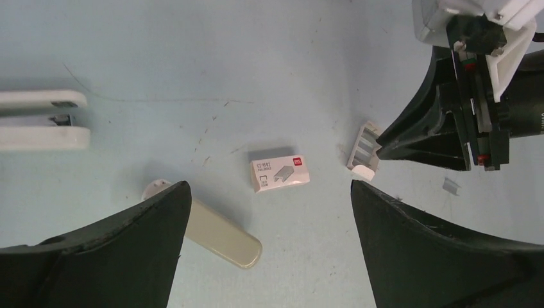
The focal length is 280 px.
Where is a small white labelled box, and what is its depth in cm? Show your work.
Location: (278, 172)
Opposite edges: (251, 177), (307, 167)
Size in the image = √((307 - 251)² + (177 - 167)²) = 57 px
Actual size ≈ 5.7 cm
Depth = focal length · actual size / size in the image = 280 · 5.7 / 57 = 28.0 cm
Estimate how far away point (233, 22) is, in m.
0.288
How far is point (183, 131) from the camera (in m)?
0.260
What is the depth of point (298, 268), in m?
0.286
